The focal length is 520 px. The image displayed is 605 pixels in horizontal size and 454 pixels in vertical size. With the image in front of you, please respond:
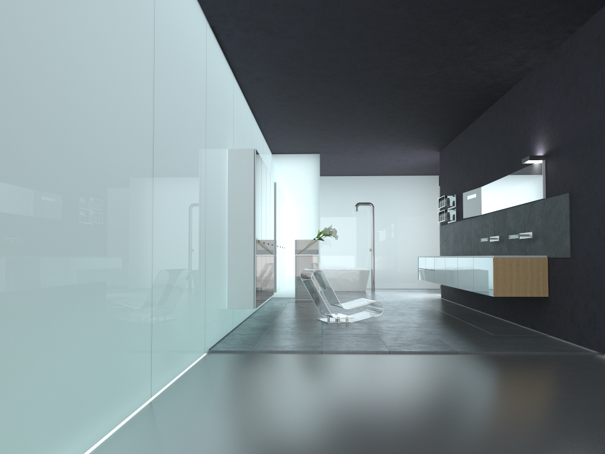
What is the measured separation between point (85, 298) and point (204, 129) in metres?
3.32

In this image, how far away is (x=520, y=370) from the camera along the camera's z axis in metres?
5.03

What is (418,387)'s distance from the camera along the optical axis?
14.4 feet

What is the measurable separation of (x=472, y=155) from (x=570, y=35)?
4268 mm

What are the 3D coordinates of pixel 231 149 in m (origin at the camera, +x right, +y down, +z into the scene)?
(-0.98, -1.23, 7.28)

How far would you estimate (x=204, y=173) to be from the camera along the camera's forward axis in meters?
5.86

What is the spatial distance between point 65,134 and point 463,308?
9.48m

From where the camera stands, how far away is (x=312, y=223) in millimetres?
13687

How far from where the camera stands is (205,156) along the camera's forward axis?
19.3 feet

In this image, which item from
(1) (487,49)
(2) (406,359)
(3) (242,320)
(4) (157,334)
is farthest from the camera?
(3) (242,320)

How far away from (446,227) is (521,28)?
6.96m

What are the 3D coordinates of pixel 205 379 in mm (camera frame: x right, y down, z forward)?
(-859, 1256, 4656)

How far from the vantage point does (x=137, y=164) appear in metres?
3.71

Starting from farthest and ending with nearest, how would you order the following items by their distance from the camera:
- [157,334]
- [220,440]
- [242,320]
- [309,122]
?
1. [309,122]
2. [242,320]
3. [157,334]
4. [220,440]

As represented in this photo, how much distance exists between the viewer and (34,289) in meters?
2.38

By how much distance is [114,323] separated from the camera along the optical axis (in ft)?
10.8

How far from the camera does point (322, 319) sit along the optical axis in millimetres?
8827

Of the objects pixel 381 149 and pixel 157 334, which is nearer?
pixel 157 334

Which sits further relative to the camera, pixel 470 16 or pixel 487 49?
pixel 487 49

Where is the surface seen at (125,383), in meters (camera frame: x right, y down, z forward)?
(-1.18, 0.96, 3.48)

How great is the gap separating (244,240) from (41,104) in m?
4.85

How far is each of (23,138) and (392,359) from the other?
14.1 ft
